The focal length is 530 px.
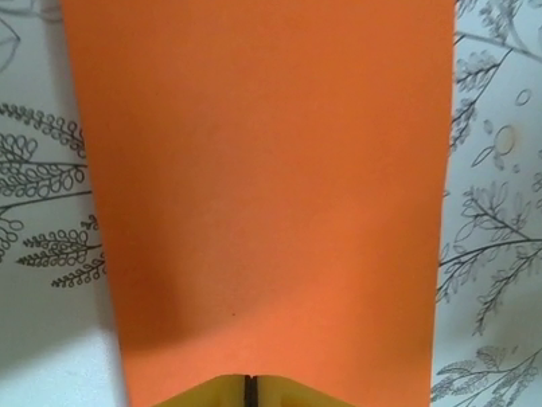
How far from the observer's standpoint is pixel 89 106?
9.4cm

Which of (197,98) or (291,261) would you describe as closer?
(197,98)

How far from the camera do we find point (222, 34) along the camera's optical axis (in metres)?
0.104

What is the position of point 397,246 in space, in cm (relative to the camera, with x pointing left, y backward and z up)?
(-3.4, -14.4, -1.2)

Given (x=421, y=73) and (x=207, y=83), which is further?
(x=421, y=73)

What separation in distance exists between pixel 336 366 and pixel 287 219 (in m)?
0.047

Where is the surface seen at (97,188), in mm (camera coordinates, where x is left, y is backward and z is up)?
(33, -99, 3)

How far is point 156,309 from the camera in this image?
0.110 meters

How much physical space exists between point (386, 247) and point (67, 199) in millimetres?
83

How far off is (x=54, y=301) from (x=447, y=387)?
0.431 feet

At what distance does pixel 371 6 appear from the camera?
0.400 ft

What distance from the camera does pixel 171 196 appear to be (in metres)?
0.106

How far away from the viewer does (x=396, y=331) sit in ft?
0.498

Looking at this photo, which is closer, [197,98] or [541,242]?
[197,98]

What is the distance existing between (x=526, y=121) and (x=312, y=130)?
0.264ft

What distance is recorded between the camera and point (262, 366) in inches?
5.05

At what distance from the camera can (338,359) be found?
0.464ft

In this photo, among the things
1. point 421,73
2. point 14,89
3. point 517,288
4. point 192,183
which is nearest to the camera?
point 14,89

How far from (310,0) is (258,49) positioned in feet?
0.053

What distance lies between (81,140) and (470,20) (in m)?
0.105

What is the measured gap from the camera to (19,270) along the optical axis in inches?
3.73

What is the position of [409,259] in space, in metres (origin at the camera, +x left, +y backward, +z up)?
(-0.038, -0.148, -0.016)

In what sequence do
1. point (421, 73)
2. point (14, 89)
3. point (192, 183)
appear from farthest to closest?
point (421, 73) > point (192, 183) > point (14, 89)
